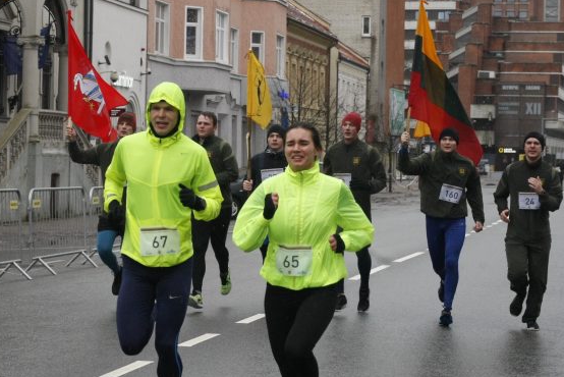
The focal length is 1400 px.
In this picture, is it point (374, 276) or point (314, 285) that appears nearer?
point (314, 285)

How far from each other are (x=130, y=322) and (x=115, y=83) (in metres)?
34.0

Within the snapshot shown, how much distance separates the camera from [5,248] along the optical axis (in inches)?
721

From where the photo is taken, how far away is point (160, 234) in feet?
25.2

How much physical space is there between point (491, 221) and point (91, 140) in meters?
10.6

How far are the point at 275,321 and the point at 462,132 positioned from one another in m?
8.53

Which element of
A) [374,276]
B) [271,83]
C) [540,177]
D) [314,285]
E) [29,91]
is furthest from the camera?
[271,83]

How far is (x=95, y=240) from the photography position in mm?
22107

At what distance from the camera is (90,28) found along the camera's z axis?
1531 inches

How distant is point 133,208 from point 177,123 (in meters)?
0.53

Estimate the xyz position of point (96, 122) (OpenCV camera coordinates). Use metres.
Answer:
(-2.73, -0.96, 20.52)

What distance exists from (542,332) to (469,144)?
109 inches

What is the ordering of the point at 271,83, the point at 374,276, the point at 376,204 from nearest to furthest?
the point at 374,276
the point at 376,204
the point at 271,83

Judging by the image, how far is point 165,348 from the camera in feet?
25.1

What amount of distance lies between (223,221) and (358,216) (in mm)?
6688

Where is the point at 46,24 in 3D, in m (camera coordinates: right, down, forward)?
(-5.83, -4.04, 34.48)

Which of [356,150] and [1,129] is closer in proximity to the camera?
[356,150]

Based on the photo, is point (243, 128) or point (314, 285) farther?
point (243, 128)

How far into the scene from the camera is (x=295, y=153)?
7.48 metres

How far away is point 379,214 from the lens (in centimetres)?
4010

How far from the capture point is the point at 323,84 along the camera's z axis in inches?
2926

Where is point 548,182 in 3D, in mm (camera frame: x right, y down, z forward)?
(2500, -53, 13260)

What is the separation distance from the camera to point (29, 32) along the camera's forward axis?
1217 inches
